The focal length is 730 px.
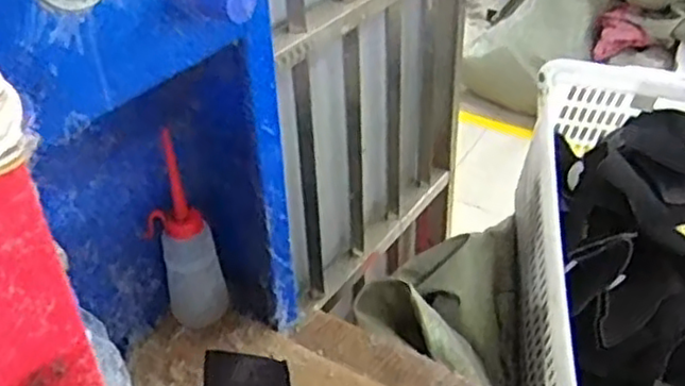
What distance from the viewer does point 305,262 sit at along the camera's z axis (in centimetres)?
97.3

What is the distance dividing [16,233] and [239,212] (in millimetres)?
522

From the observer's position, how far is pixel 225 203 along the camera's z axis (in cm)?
68.2

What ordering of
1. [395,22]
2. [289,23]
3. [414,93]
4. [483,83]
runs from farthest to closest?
[483,83] > [414,93] > [395,22] > [289,23]

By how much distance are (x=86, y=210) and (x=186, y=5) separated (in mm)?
217

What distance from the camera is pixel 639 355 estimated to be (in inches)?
31.68

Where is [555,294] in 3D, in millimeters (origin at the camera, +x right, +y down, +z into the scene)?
(222, 104, 756)

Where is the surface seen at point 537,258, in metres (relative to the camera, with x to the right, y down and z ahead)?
(0.225, 0.076, 0.839)

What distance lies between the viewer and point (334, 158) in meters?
1.01

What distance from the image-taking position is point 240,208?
68.4cm

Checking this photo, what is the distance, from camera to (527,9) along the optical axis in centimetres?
218.5

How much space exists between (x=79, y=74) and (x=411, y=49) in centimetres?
70.6

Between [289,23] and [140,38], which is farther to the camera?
[289,23]

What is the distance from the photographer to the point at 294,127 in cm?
83.4

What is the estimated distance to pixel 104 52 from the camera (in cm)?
41.4

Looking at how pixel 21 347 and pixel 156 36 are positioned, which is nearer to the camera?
pixel 21 347

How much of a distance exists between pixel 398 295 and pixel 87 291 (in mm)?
293

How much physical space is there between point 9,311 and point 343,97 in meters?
0.80

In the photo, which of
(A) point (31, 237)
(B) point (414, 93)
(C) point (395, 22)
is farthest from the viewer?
(B) point (414, 93)

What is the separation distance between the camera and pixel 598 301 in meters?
0.81

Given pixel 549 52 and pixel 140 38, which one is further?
pixel 549 52

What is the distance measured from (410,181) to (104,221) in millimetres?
655

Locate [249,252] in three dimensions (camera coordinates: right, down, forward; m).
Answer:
(-0.088, 0.056, 0.705)
